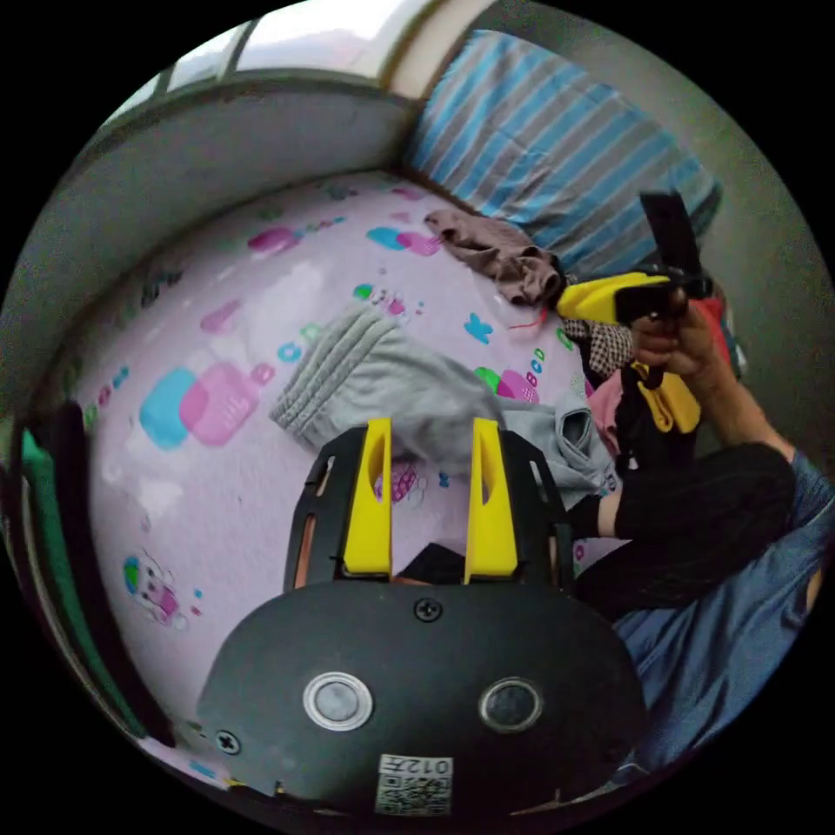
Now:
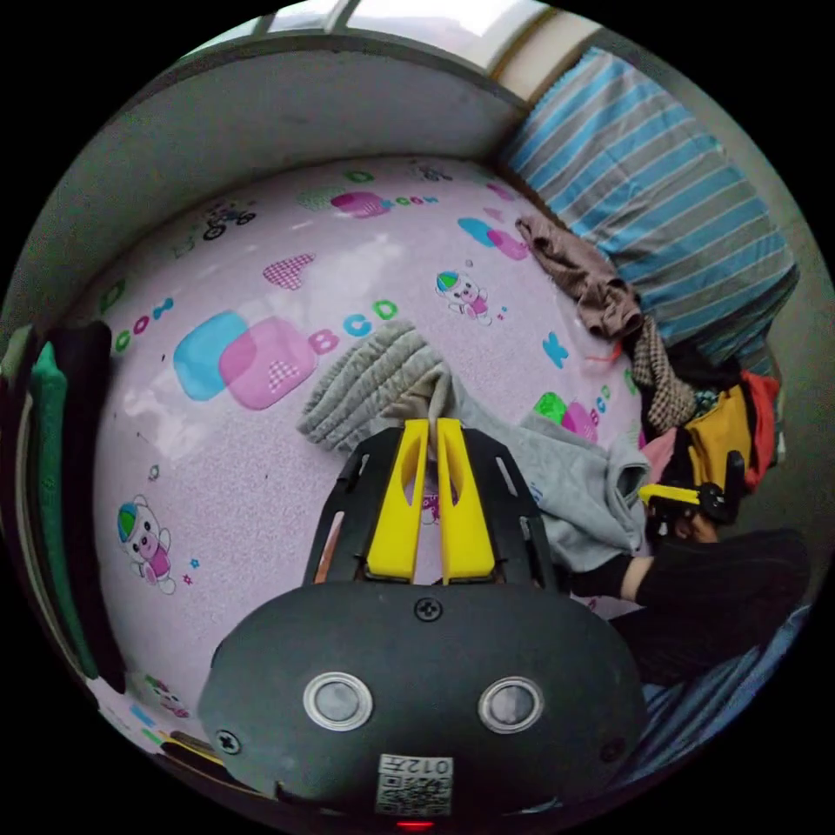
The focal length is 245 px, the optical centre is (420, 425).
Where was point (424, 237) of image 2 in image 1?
[337, 257]
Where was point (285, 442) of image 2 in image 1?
[250, 466]
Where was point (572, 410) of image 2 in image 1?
[507, 378]
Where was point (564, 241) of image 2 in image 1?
[471, 226]
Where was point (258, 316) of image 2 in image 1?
[204, 364]
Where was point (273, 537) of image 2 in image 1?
[259, 553]
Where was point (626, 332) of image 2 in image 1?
[548, 294]
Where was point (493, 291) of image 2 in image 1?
[408, 291]
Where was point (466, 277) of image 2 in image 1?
[381, 284]
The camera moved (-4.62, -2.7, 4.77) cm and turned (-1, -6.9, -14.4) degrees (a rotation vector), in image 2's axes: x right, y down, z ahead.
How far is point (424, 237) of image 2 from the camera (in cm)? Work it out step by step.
Same point in image 1: (337, 257)
Lens distortion: too large to triangulate
Depth by eye ≈ 48.9 cm
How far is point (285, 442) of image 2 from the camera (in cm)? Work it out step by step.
Same point in image 1: (250, 466)
Lens distortion: too large to triangulate
Depth by eye ≈ 30.7 cm
